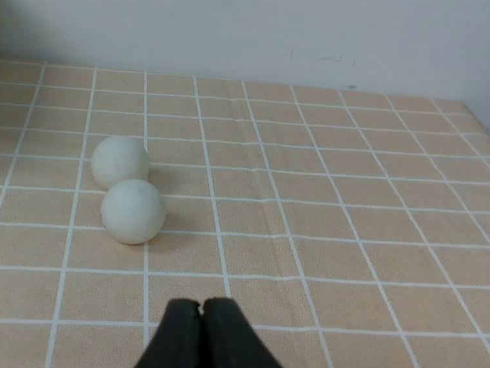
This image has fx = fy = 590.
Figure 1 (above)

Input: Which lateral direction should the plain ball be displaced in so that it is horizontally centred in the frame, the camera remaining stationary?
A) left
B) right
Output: B)
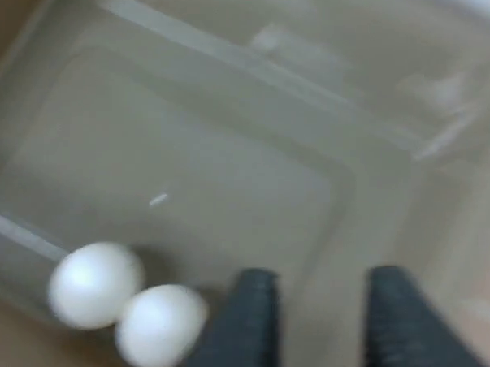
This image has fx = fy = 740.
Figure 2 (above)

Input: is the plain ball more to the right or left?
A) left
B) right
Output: A)
